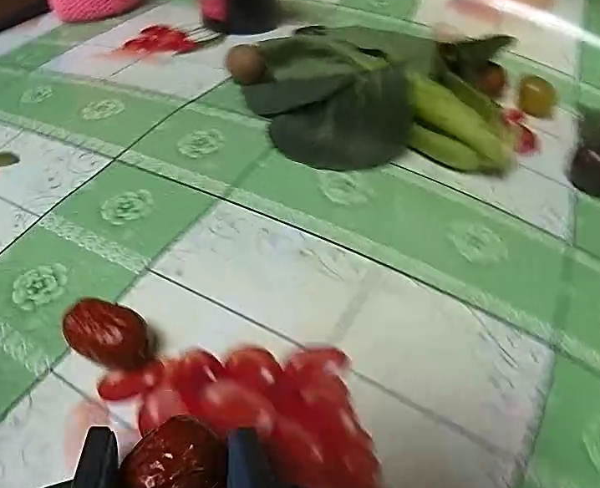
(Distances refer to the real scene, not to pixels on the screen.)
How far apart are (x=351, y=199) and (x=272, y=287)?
2.30 inches

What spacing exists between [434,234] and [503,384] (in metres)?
0.067

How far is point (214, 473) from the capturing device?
0.113 metres

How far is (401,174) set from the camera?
0.225m

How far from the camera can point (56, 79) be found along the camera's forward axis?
0.959ft

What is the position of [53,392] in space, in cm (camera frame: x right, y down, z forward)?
(-7.3, 4.4, 13.6)

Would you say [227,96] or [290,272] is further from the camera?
[227,96]

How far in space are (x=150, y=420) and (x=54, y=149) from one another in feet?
0.525

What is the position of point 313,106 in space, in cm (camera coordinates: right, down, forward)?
(0.8, -6.3, 23.3)

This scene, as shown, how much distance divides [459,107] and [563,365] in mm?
118

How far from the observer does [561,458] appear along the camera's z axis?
0.436 ft

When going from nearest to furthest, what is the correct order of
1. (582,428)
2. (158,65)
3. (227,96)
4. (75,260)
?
(582,428)
(75,260)
(227,96)
(158,65)

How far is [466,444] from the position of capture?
0.442ft

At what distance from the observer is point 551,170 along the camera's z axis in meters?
0.243

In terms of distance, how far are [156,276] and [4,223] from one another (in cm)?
7.8

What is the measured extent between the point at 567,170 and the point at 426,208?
10.2cm

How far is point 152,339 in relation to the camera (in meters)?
0.153

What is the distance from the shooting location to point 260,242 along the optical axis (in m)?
0.187

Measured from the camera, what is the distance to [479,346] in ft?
0.526

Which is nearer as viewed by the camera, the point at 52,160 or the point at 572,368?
the point at 572,368

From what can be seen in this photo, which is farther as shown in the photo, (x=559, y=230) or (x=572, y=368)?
(x=559, y=230)

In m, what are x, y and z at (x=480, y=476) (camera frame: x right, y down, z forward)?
(0.054, 0.061, 0.128)

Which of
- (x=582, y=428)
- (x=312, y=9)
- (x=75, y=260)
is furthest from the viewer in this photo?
(x=312, y=9)
